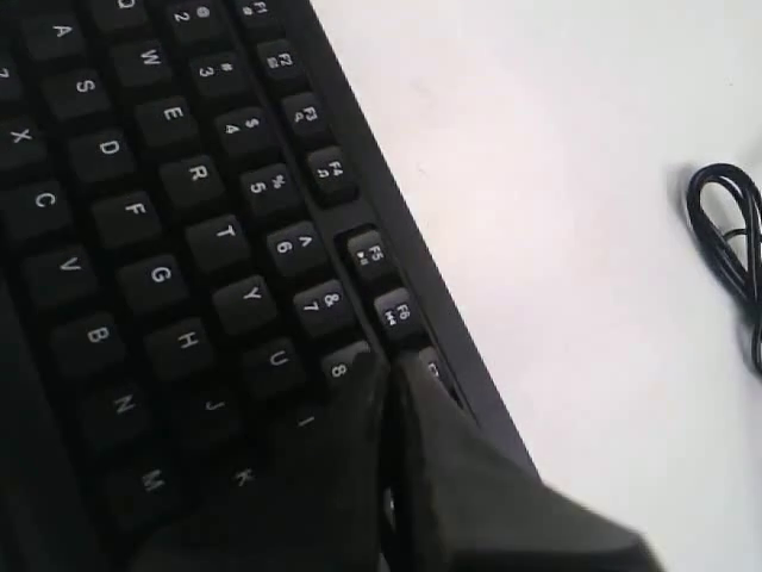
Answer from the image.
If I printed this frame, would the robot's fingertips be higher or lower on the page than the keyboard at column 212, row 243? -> The robot's fingertips are lower in the frame.
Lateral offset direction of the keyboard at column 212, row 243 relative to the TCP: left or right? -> Going by the photo, left.
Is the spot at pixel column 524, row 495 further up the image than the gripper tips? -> No.
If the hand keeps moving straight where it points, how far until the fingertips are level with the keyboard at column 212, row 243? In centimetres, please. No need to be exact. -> Roughly 5 centimetres ahead of the tips.
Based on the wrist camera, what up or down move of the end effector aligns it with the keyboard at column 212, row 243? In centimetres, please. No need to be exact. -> It's 2 centimetres up.
